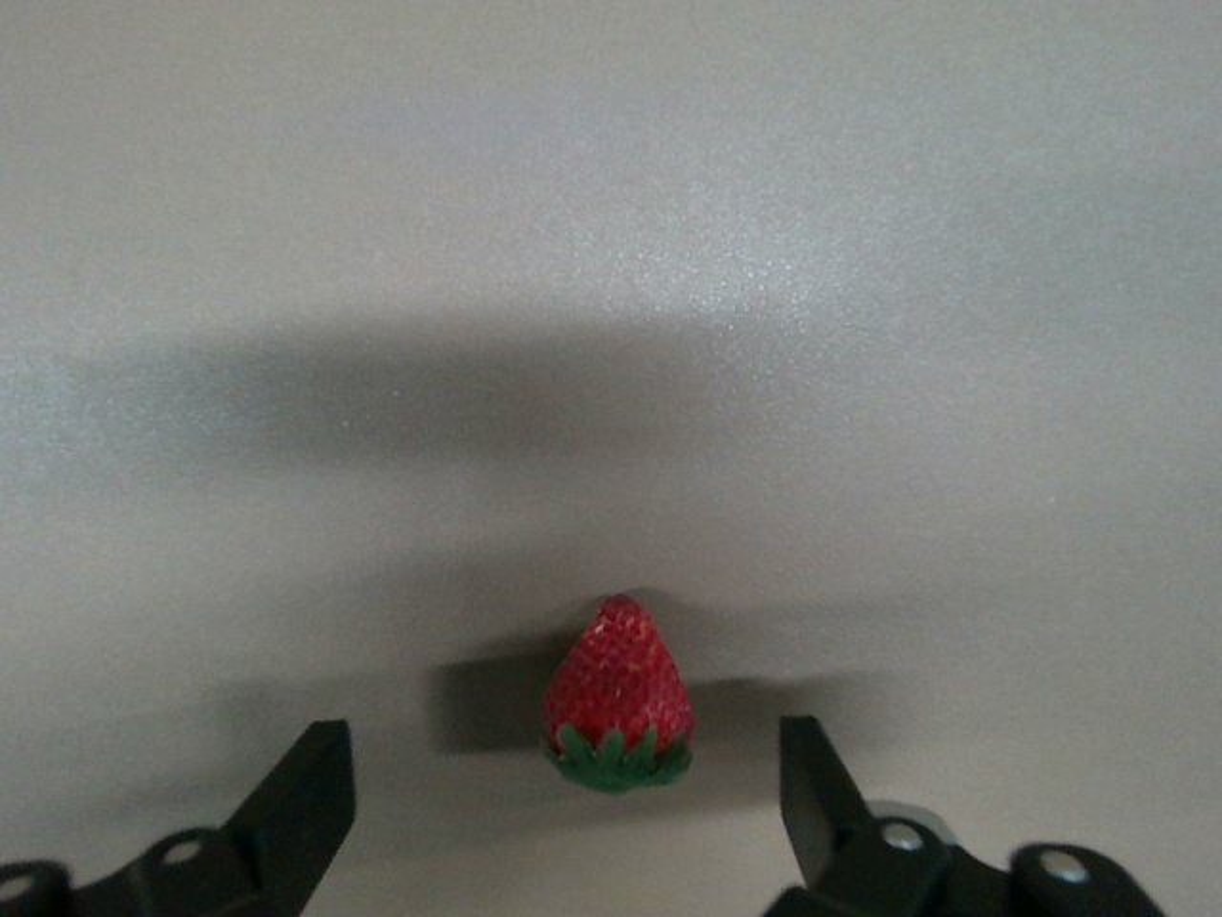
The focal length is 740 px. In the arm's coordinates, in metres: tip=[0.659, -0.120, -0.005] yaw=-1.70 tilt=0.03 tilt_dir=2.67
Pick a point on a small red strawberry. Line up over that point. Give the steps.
Small red strawberry: at (617, 705)
Going straight down, the gripper lands at: (567, 730)
Gap right in the image ~ 0.011 m
Gap up in the image ~ 0.018 m
Image right, in the arm's axes = (cos(yaw), sin(yaw)) = (cos(-1.70), sin(-1.70)) = (-0.129, -0.992)
Image up, in the arm's axes = (-sin(yaw), cos(yaw)) = (0.992, -0.129)
Move = gap right * image right + gap up * image up = 0.011 * (-0.129, -0.992) + 0.018 * (0.992, -0.129) = (0.016, -0.013) m
Goal = tip + move = (0.659, -0.120) + (0.016, -0.013) = (0.675, -0.133) m
Length of the move = sqrt(0.016**2 + (-0.013)**2) = 0.021 m
Lined up before the move (within 0.02 m)? 0.021 >= 0.02, so no
